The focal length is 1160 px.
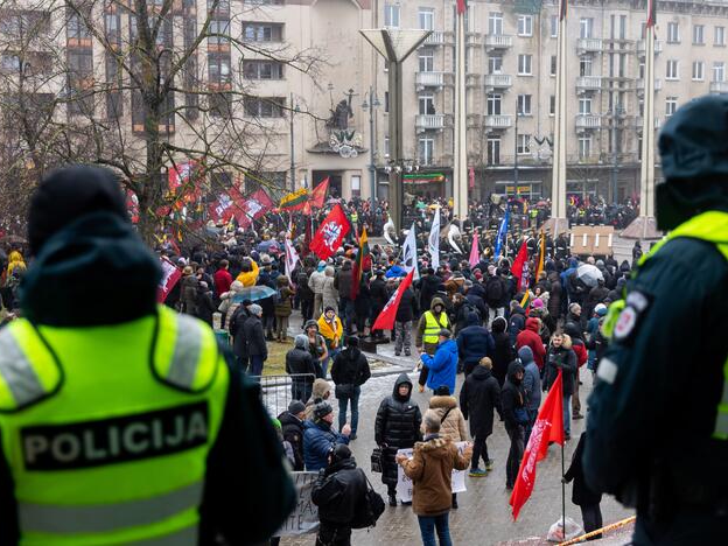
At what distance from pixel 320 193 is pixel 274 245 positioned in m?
2.52

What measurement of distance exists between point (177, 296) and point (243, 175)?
2.78m

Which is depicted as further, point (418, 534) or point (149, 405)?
point (418, 534)

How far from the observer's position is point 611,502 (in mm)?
11667

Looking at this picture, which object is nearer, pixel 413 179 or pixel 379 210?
pixel 379 210

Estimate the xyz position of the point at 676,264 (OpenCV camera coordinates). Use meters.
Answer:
(0.72, -0.02, 2.67)

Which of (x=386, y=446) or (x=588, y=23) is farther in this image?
(x=588, y=23)

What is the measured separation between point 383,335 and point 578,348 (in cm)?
806

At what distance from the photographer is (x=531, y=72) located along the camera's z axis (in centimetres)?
6871

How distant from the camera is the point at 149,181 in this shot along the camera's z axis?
17.9 meters

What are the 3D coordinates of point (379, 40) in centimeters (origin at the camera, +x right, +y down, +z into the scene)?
(34, -504, 2508)

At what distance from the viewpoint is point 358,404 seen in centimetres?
1626

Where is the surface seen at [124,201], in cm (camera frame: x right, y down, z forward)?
(-50, -15, 241)

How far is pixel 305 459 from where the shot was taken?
10.4m

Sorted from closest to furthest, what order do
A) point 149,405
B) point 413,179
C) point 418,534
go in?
point 149,405, point 418,534, point 413,179

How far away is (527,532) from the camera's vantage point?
35.5 ft

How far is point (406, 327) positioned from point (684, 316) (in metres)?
18.0

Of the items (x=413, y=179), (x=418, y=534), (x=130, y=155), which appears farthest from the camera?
(x=413, y=179)

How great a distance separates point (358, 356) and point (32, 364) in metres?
12.2

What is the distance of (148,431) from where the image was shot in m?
2.21

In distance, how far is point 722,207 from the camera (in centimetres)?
285

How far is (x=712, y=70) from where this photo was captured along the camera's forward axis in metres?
74.0

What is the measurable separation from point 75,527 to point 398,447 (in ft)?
29.9
